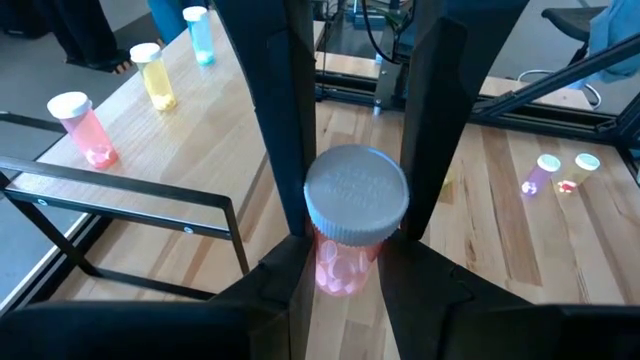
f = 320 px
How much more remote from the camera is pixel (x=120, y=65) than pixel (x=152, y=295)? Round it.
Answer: The gap is 1.93 m.
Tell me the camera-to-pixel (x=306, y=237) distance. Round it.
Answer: I'd estimate 0.09 m.
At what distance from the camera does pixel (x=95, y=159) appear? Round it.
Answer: Around 0.28 m.
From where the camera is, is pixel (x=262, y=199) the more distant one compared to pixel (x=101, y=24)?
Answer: No
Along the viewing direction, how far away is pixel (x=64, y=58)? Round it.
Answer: Around 2.34 m.
